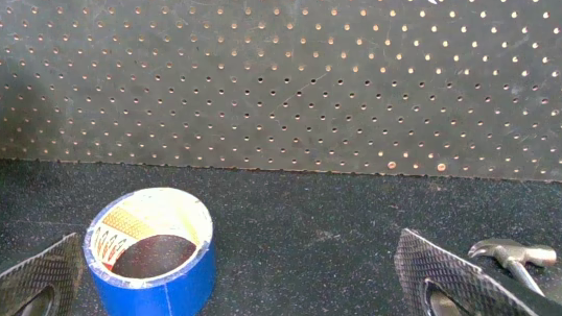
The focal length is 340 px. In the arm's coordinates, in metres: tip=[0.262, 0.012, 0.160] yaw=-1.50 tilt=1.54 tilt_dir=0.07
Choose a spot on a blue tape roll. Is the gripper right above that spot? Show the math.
Blue tape roll: at (150, 252)
Where the gripper would land: below the picture
Error right in the picture: about -0.077 m
Error up in the picture: about 0.124 m
Picture right, in the arm's axes = (cos(yaw), sin(yaw)) = (cos(-1.50), sin(-1.50)) = (0.071, -0.997)
Picture up, in the arm's axes = (-sin(yaw), cos(yaw)) = (0.997, 0.071)
Move = error right * picture right + error up * picture up = -0.077 * (0.071, -0.997) + 0.124 * (0.997, 0.071) = (0.118, 0.086) m
New position = tip + move = (0.262, 0.012) + (0.118, 0.086) = (0.380, 0.098) m
Distance to move = sqrt(0.118^2 + 0.086^2) = 0.146 m
Lined up (within 0.02 m)? 0.146 >= 0.02, so no
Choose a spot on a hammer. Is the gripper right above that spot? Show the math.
Hammer: at (519, 252)
Where the gripper would land: below the picture
Error right in the picture: about 0.216 m
Error up in the picture: about 0.115 m
Picture right, in the arm's axes = (cos(yaw), sin(yaw)) = (cos(-1.50), sin(-1.50)) = (0.071, -0.997)
Picture up, in the arm's axes = (-sin(yaw), cos(yaw)) = (0.997, 0.071)
Move = error right * picture right + error up * picture up = 0.216 * (0.071, -0.997) + 0.115 * (0.997, 0.071) = (0.130, -0.207) m
New position = tip + move = (0.262, 0.012) + (0.130, -0.207) = (0.392, -0.195) m
Distance to move = sqrt(0.130^2 + (-0.207)^2) = 0.244 m
Lined up (within 0.02 m)? 0.244 >= 0.02, so no
